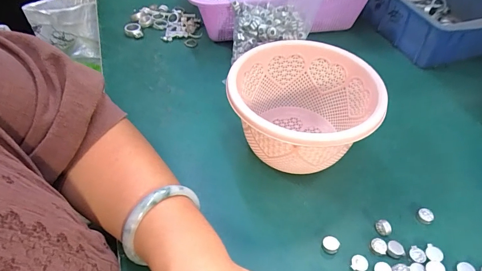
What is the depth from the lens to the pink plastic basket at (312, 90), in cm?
34.0
